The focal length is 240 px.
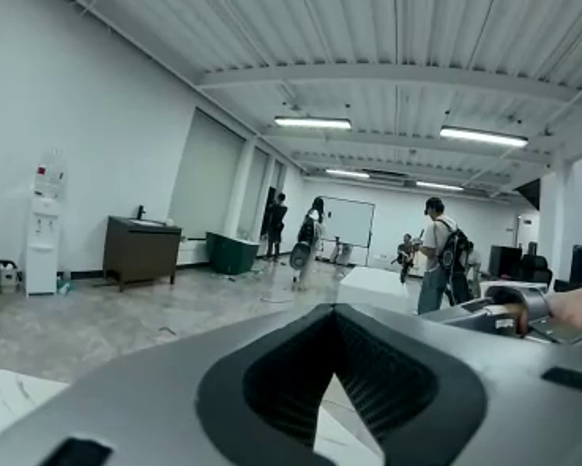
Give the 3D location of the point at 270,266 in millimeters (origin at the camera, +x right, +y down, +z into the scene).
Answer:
(-471, 761, 5549)

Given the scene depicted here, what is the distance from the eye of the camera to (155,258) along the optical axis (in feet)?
9.607

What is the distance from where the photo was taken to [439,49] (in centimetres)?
155.9

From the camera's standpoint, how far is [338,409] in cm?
141.7

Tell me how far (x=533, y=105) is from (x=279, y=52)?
323.8 cm

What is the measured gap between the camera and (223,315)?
107.15 inches

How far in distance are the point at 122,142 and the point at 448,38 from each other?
378.3 cm

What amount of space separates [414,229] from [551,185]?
277.4 centimetres

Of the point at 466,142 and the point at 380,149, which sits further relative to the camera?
the point at 380,149

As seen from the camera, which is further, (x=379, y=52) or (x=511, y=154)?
(x=511, y=154)

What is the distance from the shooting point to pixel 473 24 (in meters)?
1.122

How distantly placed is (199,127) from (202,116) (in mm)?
210

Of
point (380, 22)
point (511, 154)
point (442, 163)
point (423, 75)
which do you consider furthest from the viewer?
point (442, 163)

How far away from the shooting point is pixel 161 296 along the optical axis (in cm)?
279.4

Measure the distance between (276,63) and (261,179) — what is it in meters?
2.924

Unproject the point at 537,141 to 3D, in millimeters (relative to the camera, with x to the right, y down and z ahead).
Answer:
(3929, -1317, 2412)

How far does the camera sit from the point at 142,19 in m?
1.925

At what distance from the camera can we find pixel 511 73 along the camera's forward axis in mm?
1442

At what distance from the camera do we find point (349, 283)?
2.815 m

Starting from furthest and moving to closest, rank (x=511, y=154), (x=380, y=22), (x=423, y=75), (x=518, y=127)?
1. (x=511, y=154)
2. (x=518, y=127)
3. (x=423, y=75)
4. (x=380, y=22)

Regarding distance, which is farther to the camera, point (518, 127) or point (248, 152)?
point (248, 152)

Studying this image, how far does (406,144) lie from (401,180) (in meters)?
0.901

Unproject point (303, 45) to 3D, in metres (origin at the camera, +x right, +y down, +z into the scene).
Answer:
(0.073, -1.988, 2.056)
